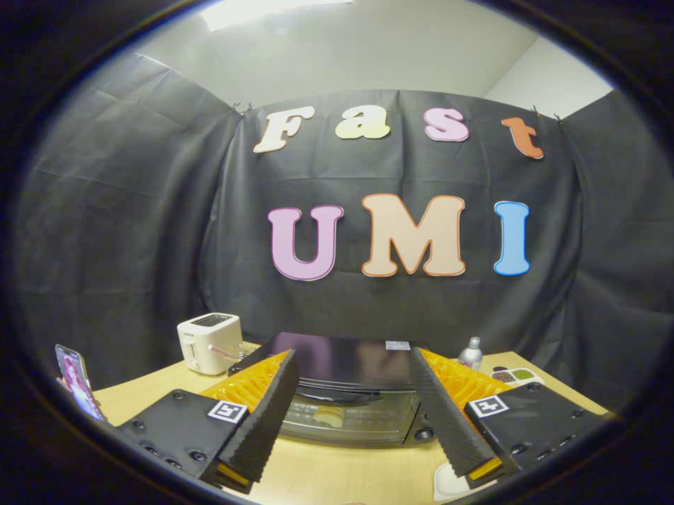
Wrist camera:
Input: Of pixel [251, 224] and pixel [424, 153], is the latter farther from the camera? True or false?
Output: false
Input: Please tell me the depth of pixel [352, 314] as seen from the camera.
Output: 778 mm
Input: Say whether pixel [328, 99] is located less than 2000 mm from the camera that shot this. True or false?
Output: true
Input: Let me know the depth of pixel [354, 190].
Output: 800 mm
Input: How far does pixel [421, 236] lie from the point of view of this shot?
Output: 726 mm
